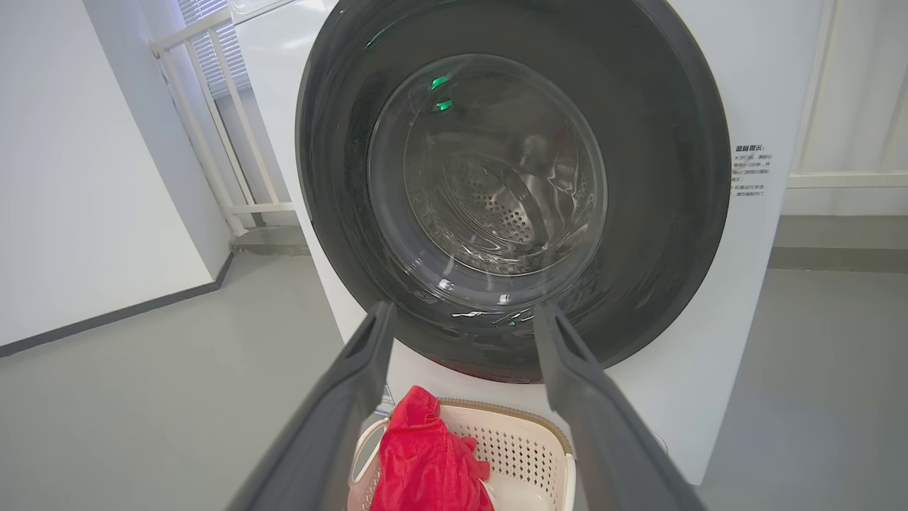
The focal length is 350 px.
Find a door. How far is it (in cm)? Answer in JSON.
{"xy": [681, 212], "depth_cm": 28.8}
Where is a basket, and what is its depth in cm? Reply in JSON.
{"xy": [525, 440], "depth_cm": 50.5}
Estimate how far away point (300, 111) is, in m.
0.407
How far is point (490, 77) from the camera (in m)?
0.343
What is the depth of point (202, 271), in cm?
146.0
